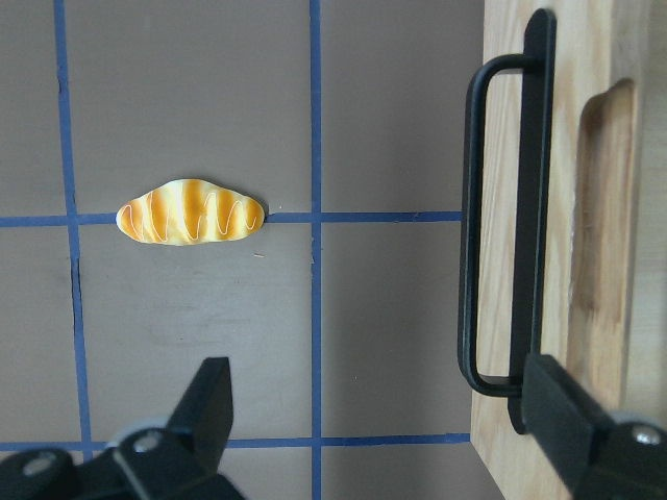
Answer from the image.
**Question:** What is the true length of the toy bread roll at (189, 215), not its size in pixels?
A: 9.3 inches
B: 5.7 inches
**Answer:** B

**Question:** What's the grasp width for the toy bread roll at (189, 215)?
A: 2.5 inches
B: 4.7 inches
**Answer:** A

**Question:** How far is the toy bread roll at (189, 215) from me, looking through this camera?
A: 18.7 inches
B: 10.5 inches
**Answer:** A

